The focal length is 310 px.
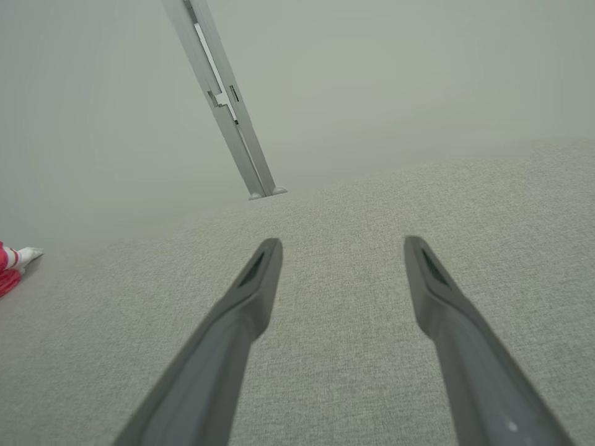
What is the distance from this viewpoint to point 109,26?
2.139ft

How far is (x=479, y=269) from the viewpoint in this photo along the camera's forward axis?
228 millimetres

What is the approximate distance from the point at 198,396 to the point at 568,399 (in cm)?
19.1

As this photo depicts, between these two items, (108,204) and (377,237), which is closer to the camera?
(377,237)

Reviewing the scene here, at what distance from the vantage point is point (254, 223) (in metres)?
0.398

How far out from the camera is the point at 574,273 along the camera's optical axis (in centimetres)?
19.9

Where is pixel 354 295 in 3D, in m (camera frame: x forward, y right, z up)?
(0.245, 0.046, -0.059)

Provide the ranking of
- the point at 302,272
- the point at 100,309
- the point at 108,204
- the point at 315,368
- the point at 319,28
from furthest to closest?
1. the point at 108,204
2. the point at 319,28
3. the point at 100,309
4. the point at 302,272
5. the point at 315,368

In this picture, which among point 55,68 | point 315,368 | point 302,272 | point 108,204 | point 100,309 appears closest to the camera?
point 315,368

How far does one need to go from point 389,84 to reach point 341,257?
1.744 feet

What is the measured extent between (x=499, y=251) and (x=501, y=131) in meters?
0.618

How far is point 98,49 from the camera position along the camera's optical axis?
2.224ft

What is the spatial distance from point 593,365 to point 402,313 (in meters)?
0.113

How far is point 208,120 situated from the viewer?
29.08 inches

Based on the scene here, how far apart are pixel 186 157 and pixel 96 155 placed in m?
0.227

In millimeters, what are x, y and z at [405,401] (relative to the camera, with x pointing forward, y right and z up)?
(171, 63, -104)

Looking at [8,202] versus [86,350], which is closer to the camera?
[86,350]

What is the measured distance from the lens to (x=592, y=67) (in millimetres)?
602

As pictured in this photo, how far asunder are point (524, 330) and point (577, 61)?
771 mm

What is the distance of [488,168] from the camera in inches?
14.09

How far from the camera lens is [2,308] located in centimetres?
41.6

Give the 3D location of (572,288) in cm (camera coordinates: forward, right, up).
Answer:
(19.0, 19.1, -4.6)
